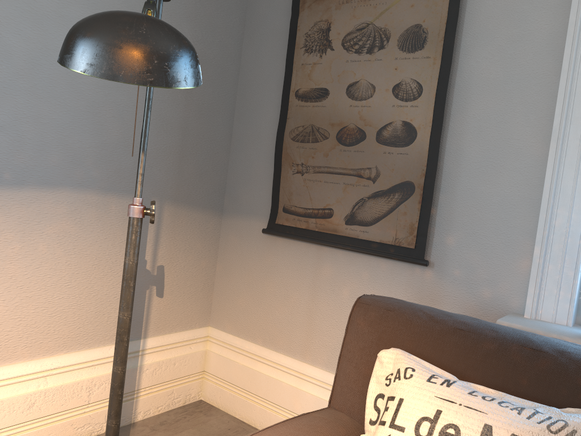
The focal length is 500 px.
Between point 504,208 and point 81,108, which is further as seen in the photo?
point 81,108

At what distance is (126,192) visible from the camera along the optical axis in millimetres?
2051

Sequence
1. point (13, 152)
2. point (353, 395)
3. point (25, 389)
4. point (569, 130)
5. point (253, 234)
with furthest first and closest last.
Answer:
point (253, 234), point (25, 389), point (13, 152), point (569, 130), point (353, 395)

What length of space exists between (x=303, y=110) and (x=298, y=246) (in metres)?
0.59

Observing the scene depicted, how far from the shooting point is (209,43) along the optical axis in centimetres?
229

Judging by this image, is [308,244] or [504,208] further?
[308,244]

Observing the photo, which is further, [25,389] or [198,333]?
[198,333]

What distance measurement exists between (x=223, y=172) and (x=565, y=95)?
4.92 feet

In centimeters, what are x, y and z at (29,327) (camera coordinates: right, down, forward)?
(-94, 41, 181)

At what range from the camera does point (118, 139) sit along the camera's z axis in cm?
200

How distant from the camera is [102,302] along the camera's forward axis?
203cm

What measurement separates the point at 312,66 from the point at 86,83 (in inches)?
35.8

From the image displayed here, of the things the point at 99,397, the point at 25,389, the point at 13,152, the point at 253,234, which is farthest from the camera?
the point at 253,234

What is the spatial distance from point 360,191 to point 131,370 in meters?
1.22

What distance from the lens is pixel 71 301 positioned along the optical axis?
1924mm

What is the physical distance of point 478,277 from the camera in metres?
1.74

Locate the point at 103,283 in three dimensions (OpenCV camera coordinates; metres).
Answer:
(-0.75, 0.28, 2.03)

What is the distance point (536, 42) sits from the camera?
1655 millimetres

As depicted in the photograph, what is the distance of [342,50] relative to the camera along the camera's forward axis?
81.0 inches

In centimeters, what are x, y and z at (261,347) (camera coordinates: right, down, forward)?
(-13, 61, 231)

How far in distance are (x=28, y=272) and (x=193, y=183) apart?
808 millimetres

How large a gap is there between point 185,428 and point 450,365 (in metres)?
1.43

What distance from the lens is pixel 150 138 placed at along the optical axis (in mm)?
2112
